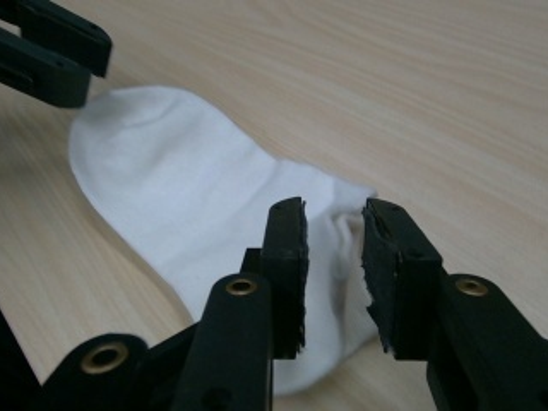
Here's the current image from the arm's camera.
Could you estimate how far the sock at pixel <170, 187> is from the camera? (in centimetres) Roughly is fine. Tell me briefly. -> The range from the camera to the sock at pixel <170, 187> is 19 centimetres.
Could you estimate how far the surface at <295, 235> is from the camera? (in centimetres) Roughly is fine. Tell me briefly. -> The range from the camera to the surface at <295, 235> is 8 centimetres.
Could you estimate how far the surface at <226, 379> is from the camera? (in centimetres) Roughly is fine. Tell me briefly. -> The range from the camera to the surface at <226, 379> is 5 centimetres.
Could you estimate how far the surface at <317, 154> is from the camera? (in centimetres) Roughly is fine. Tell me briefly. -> The range from the camera to the surface at <317, 154> is 20 centimetres.
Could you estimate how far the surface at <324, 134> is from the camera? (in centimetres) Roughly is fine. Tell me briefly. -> The range from the camera to the surface at <324, 134> is 21 centimetres.
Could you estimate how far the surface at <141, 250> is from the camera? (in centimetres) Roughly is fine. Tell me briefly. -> The range from the camera to the surface at <141, 250> is 18 centimetres.
